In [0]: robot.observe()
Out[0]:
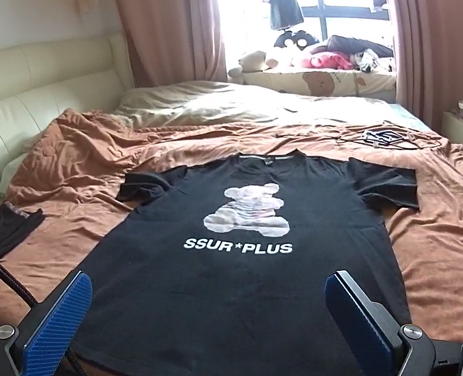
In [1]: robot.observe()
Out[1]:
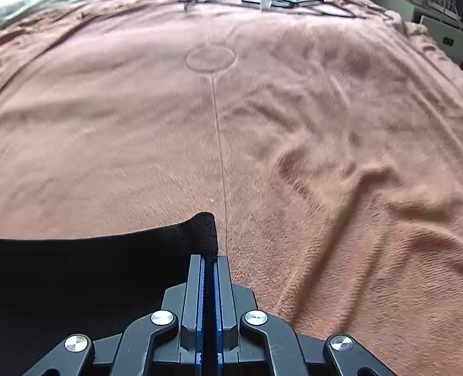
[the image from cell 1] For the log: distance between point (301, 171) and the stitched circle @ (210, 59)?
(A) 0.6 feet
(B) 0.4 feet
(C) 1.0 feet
A
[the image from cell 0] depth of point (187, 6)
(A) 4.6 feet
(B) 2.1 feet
A
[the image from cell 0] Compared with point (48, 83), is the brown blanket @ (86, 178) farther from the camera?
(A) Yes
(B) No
B
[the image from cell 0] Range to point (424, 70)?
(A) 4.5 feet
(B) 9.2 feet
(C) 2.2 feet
A
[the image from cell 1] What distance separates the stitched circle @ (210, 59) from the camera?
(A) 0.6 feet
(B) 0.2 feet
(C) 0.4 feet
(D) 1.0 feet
D
